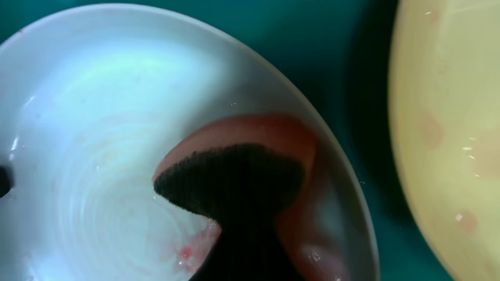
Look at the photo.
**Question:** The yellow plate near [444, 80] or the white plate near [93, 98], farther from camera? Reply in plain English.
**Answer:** The more distant is the white plate.

